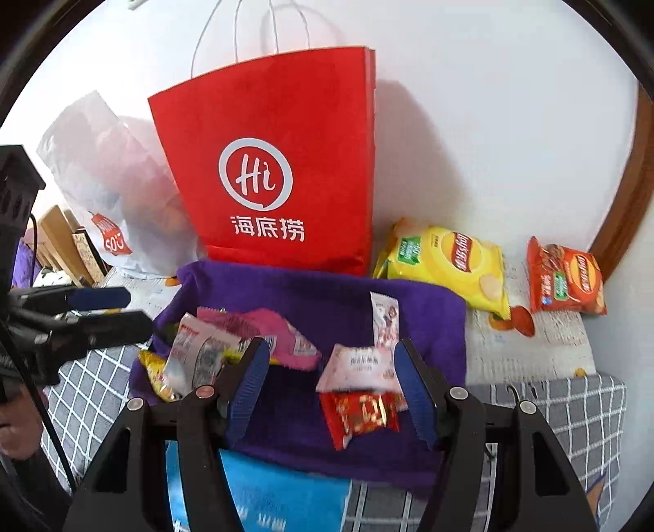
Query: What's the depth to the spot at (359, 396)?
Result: Around 19.6 cm.
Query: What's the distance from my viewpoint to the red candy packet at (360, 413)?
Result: Somewhere near 19.0 cm.
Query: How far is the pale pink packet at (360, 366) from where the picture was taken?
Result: 20.8 cm or so.
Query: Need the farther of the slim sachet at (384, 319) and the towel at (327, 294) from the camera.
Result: Looks like the towel.
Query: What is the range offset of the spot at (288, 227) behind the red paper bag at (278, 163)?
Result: About 5.4 cm.
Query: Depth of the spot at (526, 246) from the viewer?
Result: It's 33.6 cm away.
